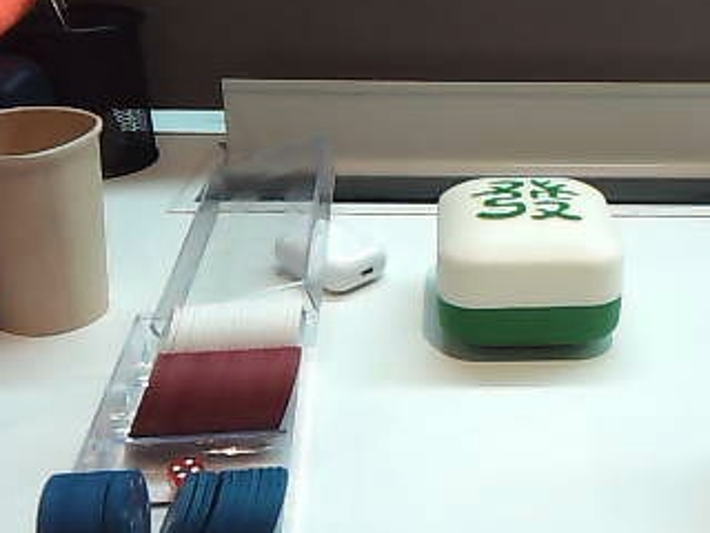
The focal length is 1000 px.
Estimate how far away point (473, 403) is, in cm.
43.8
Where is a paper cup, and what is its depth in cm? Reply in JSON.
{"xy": [23, 178], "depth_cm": 44.2}
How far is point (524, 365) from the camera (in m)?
0.47
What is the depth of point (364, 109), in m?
0.71
